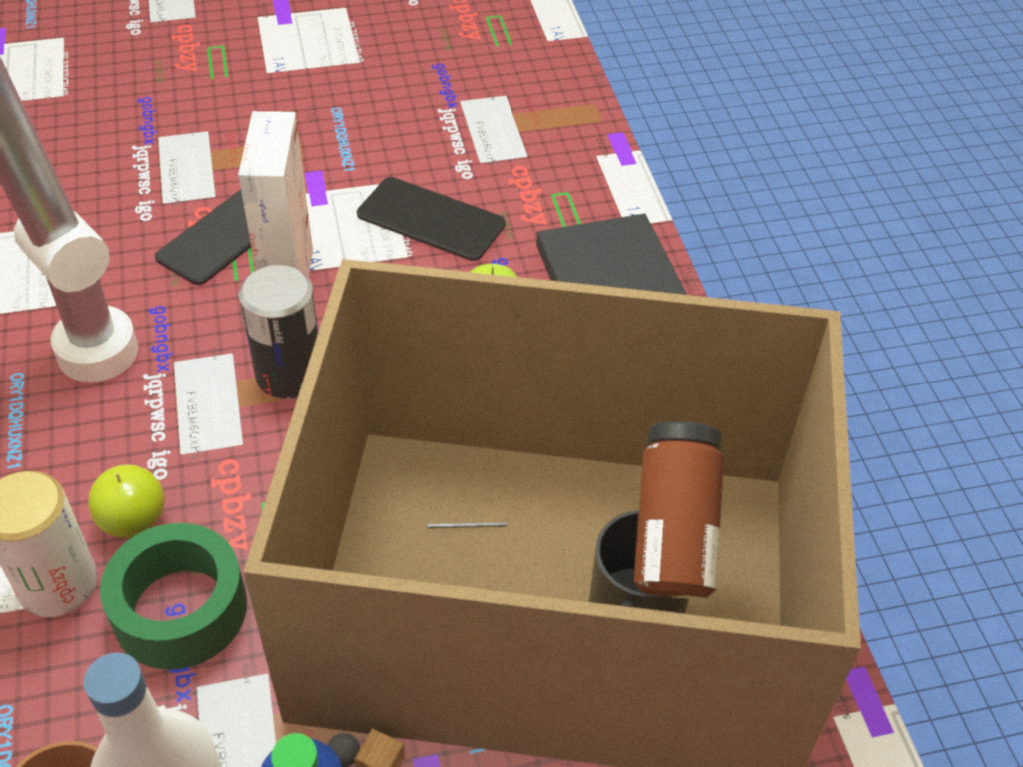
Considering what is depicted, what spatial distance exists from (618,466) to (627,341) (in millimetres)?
166

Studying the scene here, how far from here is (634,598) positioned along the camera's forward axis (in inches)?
38.18

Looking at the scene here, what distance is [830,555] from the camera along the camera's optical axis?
0.875 meters

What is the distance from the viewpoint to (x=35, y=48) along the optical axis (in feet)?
5.136

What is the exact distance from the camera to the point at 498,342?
105.3cm

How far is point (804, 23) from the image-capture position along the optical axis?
113.85 inches

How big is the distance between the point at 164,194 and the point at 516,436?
1.735 feet

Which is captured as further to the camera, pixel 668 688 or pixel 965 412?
pixel 965 412

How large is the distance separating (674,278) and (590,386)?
0.845ft

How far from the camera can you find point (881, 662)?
71.76 inches

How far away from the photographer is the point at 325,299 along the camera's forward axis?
1292mm

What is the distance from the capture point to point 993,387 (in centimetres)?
217.4

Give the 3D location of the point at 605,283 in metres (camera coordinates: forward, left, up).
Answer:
(1.284, -0.097, 0.103)

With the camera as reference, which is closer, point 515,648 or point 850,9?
point 515,648

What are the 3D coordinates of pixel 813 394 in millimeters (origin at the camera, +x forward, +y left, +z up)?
(1014, -244, -9)

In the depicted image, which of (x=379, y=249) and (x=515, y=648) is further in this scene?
(x=379, y=249)

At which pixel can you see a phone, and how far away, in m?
(208,243), 1.330 m

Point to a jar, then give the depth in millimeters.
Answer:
(680,511), 922 millimeters

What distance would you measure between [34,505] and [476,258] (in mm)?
540
